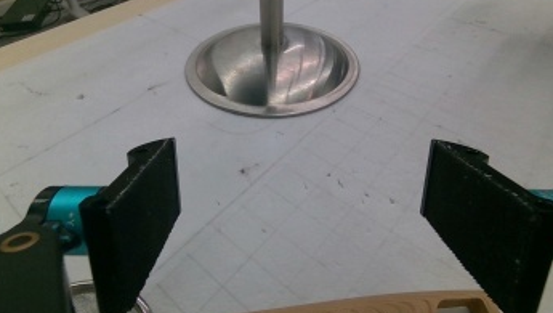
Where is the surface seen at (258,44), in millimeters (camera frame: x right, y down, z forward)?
(-16, -101, 307)

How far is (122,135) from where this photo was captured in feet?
0.77

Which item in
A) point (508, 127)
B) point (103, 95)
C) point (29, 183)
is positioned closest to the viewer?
point (29, 183)

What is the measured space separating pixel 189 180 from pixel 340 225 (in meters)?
0.09

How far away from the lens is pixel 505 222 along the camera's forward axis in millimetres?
70

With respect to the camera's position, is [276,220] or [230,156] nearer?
[276,220]

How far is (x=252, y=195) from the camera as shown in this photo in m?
0.20

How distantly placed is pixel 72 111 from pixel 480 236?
0.27 m

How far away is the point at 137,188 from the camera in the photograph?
7.7 cm

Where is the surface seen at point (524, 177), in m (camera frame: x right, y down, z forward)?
(0.150, 0.012, 0.213)

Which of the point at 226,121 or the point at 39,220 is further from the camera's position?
the point at 226,121

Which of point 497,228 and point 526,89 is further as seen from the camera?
point 526,89

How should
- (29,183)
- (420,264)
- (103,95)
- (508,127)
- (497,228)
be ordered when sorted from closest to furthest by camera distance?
1. (497,228)
2. (420,264)
3. (29,183)
4. (508,127)
5. (103,95)

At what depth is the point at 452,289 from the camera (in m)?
0.16

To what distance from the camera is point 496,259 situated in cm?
7.3

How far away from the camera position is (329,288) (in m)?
0.16

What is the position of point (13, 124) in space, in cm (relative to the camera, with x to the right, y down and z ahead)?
(-18.9, -2.3, 24.1)

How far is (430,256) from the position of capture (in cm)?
17.5

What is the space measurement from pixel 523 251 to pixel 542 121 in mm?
242

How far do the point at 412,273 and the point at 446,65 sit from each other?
0.709ft

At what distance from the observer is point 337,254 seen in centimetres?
17.5

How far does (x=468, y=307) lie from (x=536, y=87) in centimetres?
22.2

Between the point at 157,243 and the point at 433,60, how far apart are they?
30.7 centimetres
